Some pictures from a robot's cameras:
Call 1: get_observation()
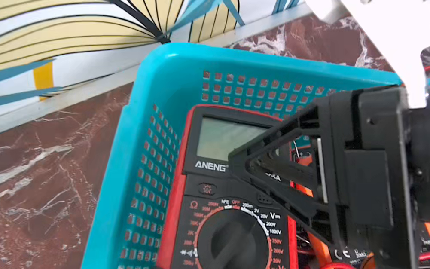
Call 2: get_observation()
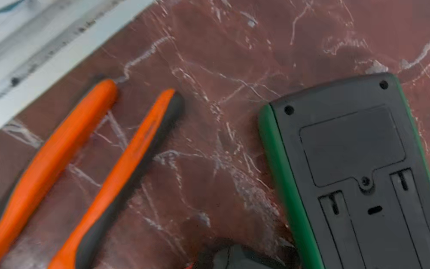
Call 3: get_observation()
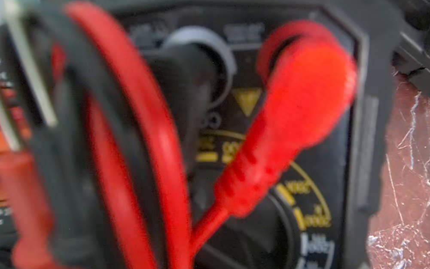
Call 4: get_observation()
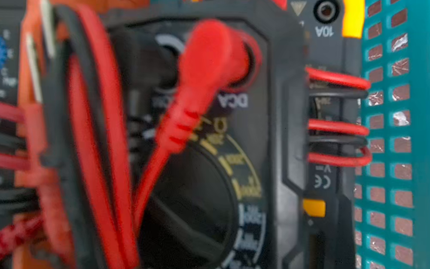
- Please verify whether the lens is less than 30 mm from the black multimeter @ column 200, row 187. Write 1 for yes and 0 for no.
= 0
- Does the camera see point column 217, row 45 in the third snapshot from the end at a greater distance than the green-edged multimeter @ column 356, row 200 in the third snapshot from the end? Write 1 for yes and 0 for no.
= 1
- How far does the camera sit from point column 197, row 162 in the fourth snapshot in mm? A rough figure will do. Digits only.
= 68
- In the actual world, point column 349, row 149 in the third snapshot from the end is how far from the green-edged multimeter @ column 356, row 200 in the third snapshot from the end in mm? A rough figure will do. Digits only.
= 26
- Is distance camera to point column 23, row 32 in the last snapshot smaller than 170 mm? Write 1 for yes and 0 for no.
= 1
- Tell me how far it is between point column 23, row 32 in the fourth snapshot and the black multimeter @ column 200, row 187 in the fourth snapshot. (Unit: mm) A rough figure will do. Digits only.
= 61
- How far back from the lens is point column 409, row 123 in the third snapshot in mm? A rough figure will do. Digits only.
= 269
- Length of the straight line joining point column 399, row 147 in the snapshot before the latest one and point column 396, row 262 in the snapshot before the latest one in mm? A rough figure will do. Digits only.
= 96
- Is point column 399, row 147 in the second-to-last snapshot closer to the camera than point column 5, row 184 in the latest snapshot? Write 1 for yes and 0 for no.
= 0
